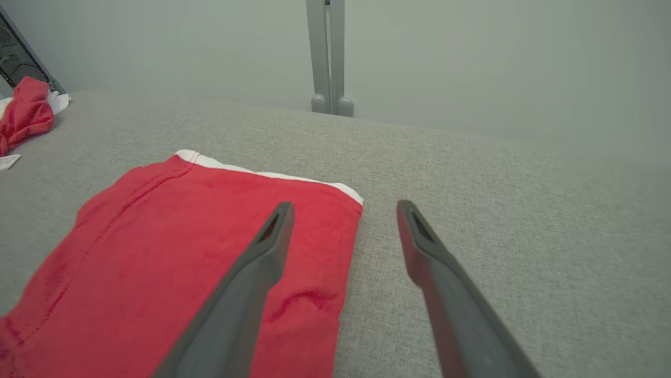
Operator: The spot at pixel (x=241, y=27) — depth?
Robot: 58.1cm.
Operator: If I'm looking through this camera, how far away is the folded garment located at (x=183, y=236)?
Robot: 14.7cm.
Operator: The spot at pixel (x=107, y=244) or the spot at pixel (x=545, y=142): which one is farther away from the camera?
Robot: The spot at pixel (x=545, y=142).
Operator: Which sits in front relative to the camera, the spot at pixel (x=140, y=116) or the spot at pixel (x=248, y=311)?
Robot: The spot at pixel (x=248, y=311).
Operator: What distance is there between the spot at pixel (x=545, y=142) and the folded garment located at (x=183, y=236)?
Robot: 71.7cm.
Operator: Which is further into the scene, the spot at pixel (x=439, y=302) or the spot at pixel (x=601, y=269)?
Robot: The spot at pixel (x=601, y=269).
